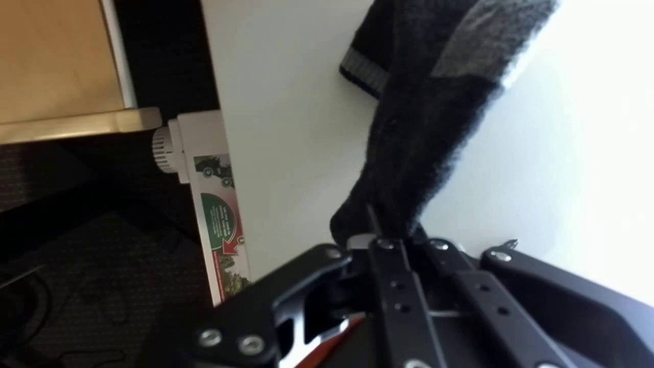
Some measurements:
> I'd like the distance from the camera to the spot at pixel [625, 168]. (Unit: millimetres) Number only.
238
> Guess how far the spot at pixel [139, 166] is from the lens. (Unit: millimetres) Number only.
1079
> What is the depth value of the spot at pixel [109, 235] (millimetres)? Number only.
1151
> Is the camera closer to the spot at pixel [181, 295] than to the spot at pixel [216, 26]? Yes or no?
no
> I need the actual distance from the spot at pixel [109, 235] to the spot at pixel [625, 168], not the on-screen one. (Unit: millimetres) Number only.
1263
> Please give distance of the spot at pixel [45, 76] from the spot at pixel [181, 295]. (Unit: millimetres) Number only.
1007
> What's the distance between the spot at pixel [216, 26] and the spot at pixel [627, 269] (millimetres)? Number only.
317
